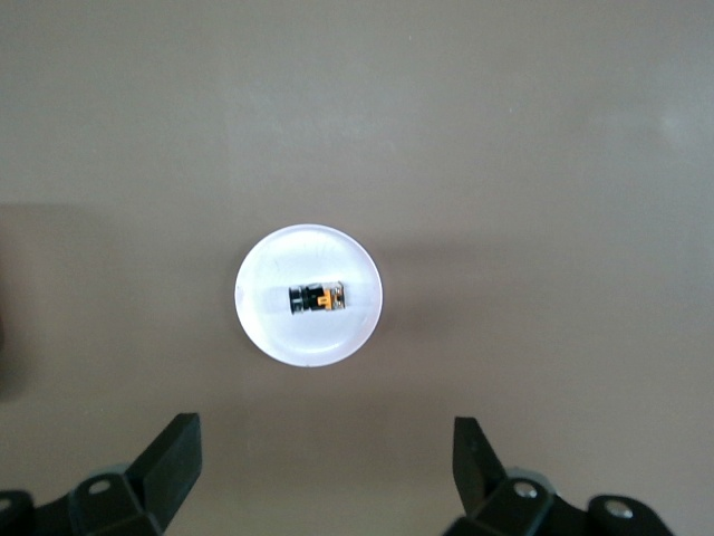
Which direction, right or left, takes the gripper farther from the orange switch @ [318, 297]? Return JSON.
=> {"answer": "right"}
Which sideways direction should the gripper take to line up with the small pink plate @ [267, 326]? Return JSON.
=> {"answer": "left"}
